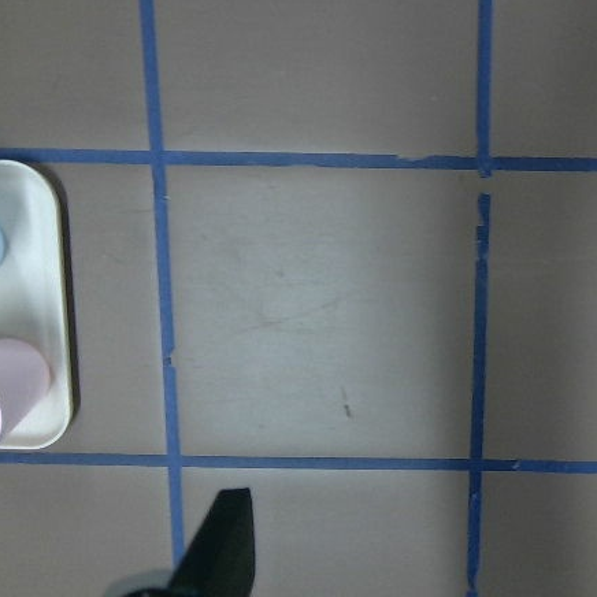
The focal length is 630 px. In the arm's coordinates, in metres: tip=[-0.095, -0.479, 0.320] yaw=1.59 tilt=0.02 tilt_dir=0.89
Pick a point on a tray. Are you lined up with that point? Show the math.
Tray: at (21, 303)
Going straight down, the gripper lands at: (405, 291)
Gap right in the image ≈ -0.293 m
Gap up in the image ≈ -0.002 m
Image right, in the arm's axes = (cos(yaw), sin(yaw)) = (cos(1.59), sin(1.59)) = (-0.019, 1.000)
Image up, in the arm's axes = (-sin(yaw), cos(yaw)) = (-1.000, -0.019)
Move = gap right * image right + gap up * image up = -0.293 * (-0.019, 1.000) + (-0.002) * (-1.000, -0.019) = (0.008, -0.293) m
Goal = tip + move = (-0.095, -0.479) + (0.008, -0.293) = (-0.087, -0.772) m
Distance to move = sqrt(0.008^2 + (-0.293)^2) = 0.293 m
Lined up (within 0.02 m)? 0.293 >= 0.02, so no
